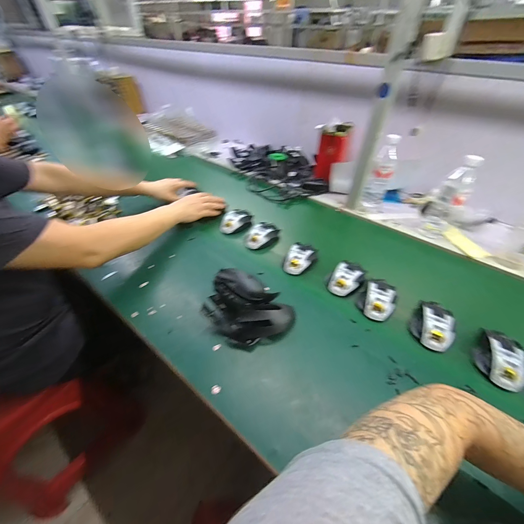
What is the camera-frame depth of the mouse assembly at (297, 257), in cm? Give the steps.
Edge pixels: (284, 259), (317, 259)
True span across the view ≈ 8.4 cm
Span in pixels = 317 - 284 = 33 px
Focal length ≈ 250 px
Depth = focal length * true span / span in pixels = 250 * 8.4 / 33 = 63.6 cm
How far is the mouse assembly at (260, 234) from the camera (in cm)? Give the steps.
Edge pixels: (245, 236), (279, 236)
True span across the view ≈ 9.6 cm
Span in pixels = 279 - 245 = 34 px
Depth = focal length * true span / span in pixels = 250 * 9.6 / 34 = 70.6 cm
